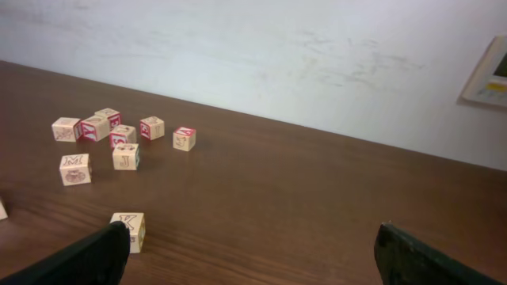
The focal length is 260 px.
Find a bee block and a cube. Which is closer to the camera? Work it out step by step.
Bee block: pixel (67, 131), depth ≈ 41.1 cm
Cube: pixel (74, 165), depth ≈ 33.0 cm
Depths: 33.0 < 41.1
Closer: cube
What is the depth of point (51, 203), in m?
0.307
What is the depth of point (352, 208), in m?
0.388
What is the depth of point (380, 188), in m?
0.447
